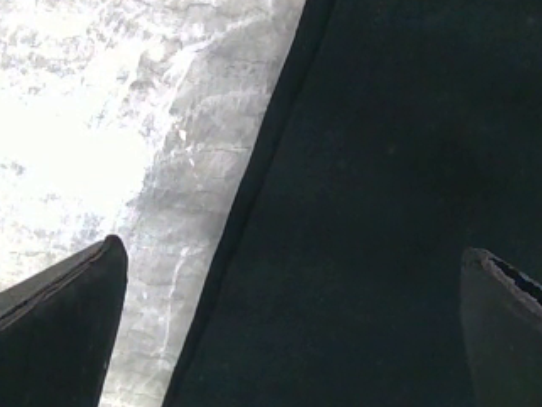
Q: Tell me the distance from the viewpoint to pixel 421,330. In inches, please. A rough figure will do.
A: 9 in
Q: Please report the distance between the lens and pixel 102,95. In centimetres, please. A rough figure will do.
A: 20 cm
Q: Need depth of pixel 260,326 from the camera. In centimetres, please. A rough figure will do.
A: 23 cm
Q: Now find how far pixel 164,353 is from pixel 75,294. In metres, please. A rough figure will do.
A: 0.11 m
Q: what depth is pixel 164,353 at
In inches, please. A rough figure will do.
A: 9 in
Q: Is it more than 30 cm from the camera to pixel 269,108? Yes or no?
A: No
